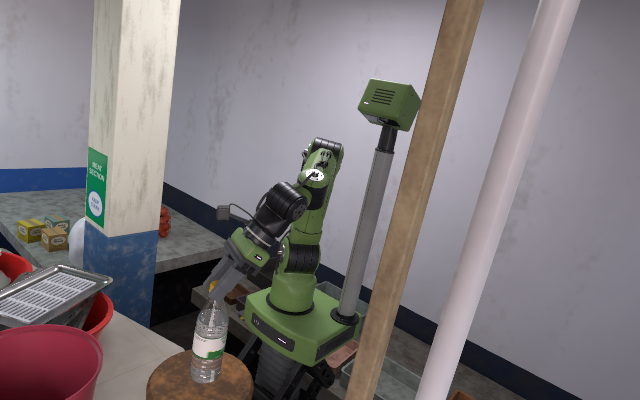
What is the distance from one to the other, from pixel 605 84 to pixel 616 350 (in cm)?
98.5

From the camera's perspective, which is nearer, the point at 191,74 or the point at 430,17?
the point at 430,17

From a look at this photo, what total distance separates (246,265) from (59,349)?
18.82 inches

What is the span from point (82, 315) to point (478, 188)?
153.7 cm

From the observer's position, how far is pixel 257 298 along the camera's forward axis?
119.4 centimetres

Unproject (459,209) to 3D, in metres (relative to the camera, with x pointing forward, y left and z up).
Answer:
(1.793, -0.632, -0.043)

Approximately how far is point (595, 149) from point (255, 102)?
1838mm

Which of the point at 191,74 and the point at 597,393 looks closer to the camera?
the point at 597,393

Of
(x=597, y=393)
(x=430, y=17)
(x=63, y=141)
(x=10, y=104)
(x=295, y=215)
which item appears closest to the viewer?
(x=295, y=215)

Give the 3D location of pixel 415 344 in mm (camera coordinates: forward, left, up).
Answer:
(1899, -459, -694)

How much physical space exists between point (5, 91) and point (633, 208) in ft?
11.684

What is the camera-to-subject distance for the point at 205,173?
9.557 ft

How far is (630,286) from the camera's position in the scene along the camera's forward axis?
143.8 cm

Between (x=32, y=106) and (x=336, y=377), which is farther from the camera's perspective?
(x=32, y=106)

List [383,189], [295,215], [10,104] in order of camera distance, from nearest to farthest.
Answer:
[295,215] < [383,189] < [10,104]

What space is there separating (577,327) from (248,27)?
236.6cm

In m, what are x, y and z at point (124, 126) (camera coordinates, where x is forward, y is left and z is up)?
(1.493, 0.738, 0.278)

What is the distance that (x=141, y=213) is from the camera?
5.452 feet

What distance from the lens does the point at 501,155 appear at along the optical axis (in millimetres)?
280

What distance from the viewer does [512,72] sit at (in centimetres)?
161.1

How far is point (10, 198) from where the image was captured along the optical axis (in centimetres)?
275.3

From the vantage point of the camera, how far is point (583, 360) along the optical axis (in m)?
1.548

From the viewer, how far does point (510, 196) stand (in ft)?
0.931
